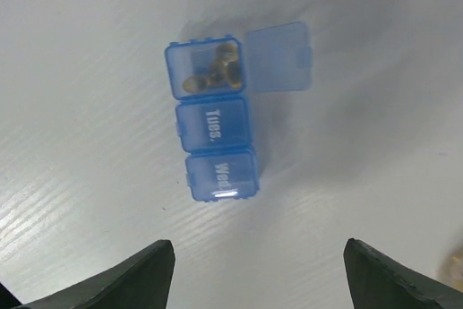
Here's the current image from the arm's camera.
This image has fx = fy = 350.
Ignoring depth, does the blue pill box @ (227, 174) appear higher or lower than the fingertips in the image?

Higher

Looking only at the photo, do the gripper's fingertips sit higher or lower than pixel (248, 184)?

Lower

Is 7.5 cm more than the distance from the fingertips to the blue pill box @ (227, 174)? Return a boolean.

True

